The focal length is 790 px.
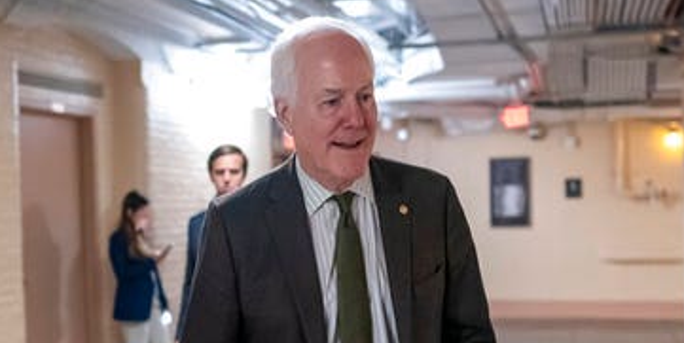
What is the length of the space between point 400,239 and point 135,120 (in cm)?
494

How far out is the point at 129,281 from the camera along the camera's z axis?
583 centimetres

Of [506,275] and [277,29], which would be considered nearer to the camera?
[277,29]

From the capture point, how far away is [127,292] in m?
5.81

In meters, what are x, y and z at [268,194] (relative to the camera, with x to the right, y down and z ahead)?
(-0.15, 0.05, 1.69)

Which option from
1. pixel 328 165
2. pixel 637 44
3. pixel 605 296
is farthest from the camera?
pixel 605 296

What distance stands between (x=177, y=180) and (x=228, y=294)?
5.19 meters

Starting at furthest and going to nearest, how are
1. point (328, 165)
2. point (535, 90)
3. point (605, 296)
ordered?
point (605, 296)
point (535, 90)
point (328, 165)

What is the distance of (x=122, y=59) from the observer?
20.5ft

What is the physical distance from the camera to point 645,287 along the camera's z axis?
1045 centimetres

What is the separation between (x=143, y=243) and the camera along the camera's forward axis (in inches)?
229

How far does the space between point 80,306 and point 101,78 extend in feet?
5.62

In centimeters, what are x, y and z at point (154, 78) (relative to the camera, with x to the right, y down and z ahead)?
(-146, -73, 637)

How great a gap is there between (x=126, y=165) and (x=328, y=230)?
485 cm

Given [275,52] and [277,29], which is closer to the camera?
[275,52]

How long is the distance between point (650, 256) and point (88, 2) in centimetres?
815

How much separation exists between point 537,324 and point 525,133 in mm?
2726

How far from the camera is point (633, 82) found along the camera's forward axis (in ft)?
26.2

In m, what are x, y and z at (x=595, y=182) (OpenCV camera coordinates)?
(3.55, 0.16, 10.71)

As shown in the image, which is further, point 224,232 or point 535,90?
point 535,90

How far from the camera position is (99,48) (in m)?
6.09

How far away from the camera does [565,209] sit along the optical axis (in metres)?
10.9

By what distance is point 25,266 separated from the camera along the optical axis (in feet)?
18.2
